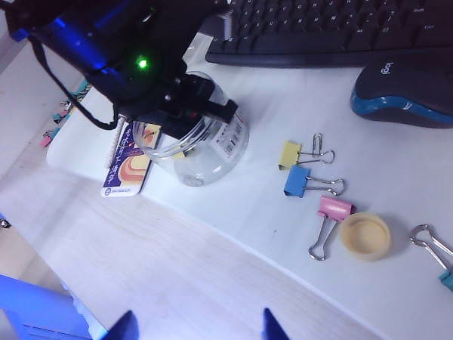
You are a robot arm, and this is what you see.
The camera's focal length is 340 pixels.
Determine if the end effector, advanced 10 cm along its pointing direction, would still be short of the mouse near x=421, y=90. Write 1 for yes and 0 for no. 1
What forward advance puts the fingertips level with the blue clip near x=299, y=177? Roughly 19 cm ahead of the tips.
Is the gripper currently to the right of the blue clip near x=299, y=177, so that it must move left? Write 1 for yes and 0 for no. 0
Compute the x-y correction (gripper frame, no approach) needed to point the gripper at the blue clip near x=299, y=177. To line the gripper up with the blue clip near x=299, y=177 in its own frame, it should move 6 cm right and 7 cm down.
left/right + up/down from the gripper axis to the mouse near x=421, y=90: 14 cm right and 1 cm up should do it.
